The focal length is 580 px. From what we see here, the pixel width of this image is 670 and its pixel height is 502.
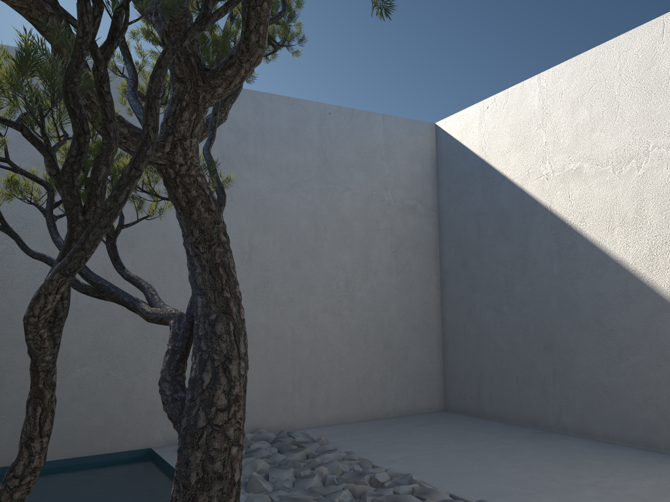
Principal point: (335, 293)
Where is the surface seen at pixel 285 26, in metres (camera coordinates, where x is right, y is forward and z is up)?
(-0.20, 2.40, 1.11)

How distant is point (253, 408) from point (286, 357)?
18.7 inches

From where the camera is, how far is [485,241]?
16.4 ft

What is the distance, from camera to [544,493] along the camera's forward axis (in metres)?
2.88

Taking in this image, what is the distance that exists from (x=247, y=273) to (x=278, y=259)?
11.5 inches

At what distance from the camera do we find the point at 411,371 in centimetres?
530

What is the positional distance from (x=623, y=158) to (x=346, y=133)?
7.39ft

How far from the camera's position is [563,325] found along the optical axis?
4.30 meters

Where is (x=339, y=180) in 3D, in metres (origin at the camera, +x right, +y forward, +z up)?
(0.04, 5.03, 0.98)

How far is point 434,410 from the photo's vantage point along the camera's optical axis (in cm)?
541

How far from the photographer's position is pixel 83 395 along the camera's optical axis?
3.95m

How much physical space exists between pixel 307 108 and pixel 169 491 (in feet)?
10.6

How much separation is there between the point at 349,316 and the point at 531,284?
1517 millimetres

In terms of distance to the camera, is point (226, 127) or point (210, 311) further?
point (226, 127)

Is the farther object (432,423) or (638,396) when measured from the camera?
(432,423)

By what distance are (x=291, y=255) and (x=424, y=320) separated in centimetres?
148

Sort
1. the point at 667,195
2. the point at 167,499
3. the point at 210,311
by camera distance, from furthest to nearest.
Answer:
1. the point at 667,195
2. the point at 167,499
3. the point at 210,311

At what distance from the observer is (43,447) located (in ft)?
3.78

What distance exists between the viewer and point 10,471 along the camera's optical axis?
1.13m

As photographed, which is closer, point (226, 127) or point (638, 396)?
point (638, 396)

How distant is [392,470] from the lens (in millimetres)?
3259

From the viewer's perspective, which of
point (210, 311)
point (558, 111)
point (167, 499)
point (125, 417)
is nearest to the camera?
point (210, 311)

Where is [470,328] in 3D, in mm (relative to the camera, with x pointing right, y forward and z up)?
(1206, 5164, -317)
